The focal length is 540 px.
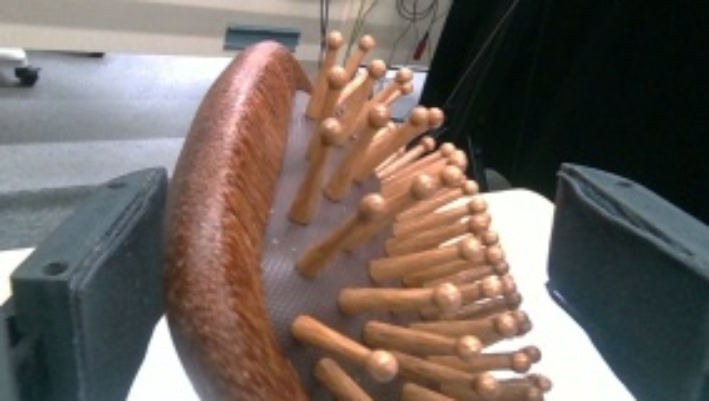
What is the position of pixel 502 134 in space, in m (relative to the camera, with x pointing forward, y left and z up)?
(1.515, -0.399, 0.183)

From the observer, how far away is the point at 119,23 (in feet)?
3.874

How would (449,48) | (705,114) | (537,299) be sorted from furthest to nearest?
1. (449,48)
2. (705,114)
3. (537,299)

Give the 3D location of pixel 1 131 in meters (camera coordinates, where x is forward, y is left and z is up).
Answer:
(1.341, 0.936, 0.181)

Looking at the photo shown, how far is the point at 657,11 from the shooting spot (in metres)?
1.251

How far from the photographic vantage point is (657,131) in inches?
50.67

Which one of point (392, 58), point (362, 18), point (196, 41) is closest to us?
point (196, 41)

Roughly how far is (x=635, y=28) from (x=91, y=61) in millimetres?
1650

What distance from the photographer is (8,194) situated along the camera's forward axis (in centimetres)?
117.6

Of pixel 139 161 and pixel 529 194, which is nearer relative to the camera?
pixel 529 194

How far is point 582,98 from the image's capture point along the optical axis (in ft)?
4.701

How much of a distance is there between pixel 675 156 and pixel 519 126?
0.378 meters

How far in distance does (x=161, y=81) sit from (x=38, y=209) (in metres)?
0.790

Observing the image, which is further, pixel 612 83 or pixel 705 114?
pixel 612 83

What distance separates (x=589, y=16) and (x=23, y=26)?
4.321ft

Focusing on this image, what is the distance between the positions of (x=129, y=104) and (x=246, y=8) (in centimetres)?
57.9

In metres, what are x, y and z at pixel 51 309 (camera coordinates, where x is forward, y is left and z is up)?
(0.063, 0.036, -0.013)

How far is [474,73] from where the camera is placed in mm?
1372

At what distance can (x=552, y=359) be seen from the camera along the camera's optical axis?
1.215 ft

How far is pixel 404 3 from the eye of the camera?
1549 millimetres

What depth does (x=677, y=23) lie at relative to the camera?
4.007ft

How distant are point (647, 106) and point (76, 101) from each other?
1.545 m
